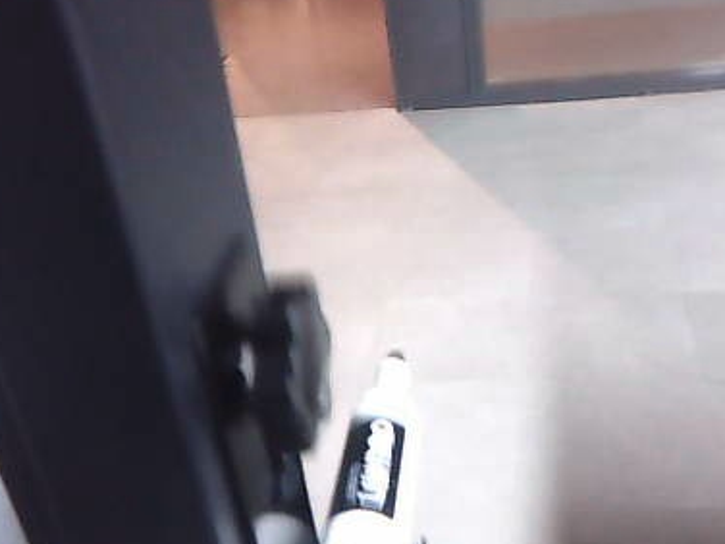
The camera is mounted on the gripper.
(1) What is the distance between the camera and the spot at pixel 496,103 (metres)? Answer in a sentence.
Solution: It's about 2.75 metres away.
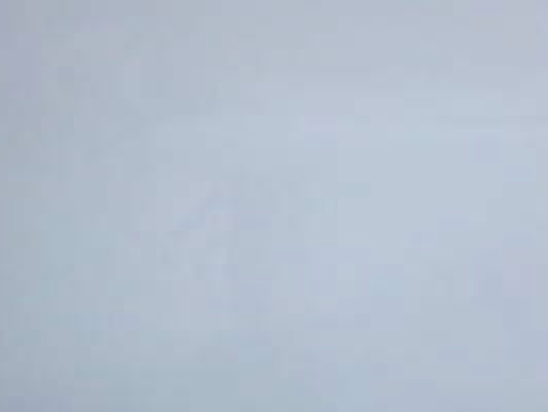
(2) What is the distance between the camera and the spot at pixel 266,312 (metres)? Answer in a sentence.
Solution: It's about 0.40 metres away.
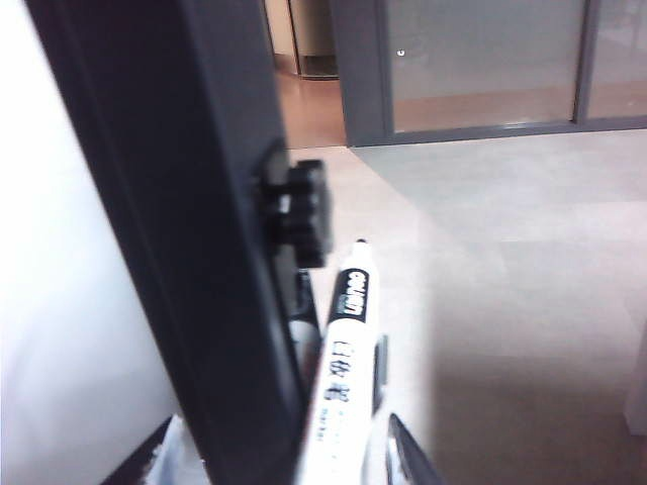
(3) What is the distance between the camera and the spot at pixel 440,287 (metres)? Answer in a sentence.
Solution: It's about 1.50 metres away.
